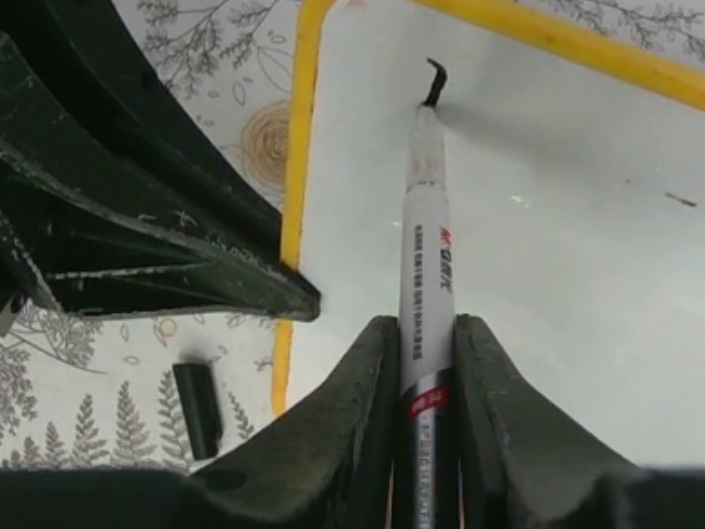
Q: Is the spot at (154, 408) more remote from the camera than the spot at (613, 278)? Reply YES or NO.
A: YES
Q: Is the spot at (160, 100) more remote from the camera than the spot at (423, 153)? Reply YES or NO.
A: YES
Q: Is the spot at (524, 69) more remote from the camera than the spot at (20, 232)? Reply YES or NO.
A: NO
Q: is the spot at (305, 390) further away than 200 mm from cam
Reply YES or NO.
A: YES
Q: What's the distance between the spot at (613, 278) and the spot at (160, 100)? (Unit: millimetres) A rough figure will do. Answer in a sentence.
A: The straight-line distance between the spot at (613, 278) and the spot at (160, 100) is 135 mm.
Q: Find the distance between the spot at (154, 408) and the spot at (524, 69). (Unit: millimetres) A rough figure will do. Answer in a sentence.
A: The straight-line distance between the spot at (154, 408) and the spot at (524, 69) is 247 mm.
